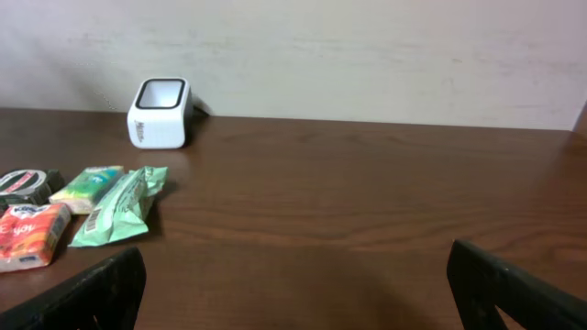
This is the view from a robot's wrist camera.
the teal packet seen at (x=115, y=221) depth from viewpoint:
11.7 in.
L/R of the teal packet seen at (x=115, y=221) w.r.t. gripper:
Left.
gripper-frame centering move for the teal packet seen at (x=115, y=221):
Left: 7.0 in and down: 4.2 in.
